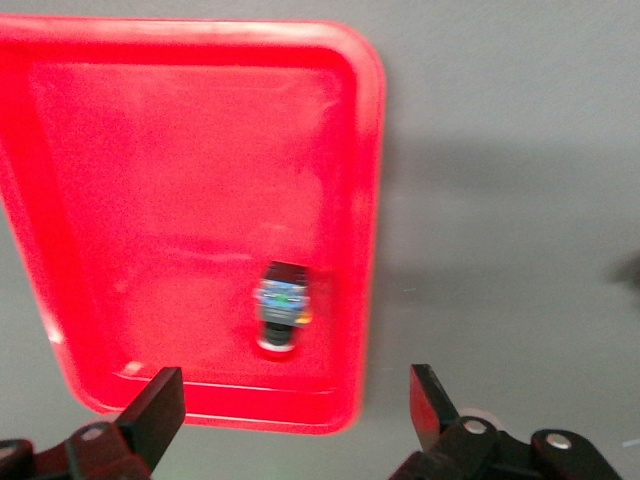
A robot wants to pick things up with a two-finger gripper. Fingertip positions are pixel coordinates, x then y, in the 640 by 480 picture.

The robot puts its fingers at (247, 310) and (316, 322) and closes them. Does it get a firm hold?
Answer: Yes

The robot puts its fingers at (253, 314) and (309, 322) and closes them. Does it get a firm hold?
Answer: Yes

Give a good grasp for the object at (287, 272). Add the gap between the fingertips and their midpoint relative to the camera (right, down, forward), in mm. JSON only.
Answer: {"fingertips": [[251, 315], [310, 322]], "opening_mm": 51, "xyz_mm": [-36, 63, 328]}

